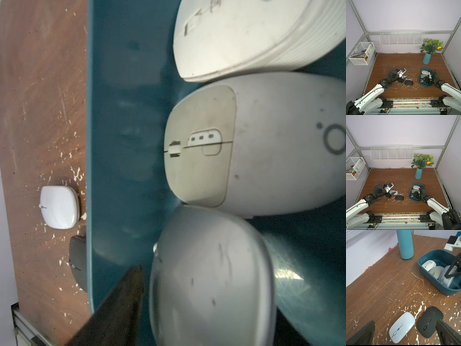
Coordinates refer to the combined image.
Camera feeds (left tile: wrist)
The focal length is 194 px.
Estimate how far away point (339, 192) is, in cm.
7.6
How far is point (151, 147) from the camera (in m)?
0.132
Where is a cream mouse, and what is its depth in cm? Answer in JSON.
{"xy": [281, 143], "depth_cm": 7.4}
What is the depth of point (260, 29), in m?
0.081
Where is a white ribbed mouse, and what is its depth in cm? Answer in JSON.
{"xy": [252, 36], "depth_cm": 8.4}
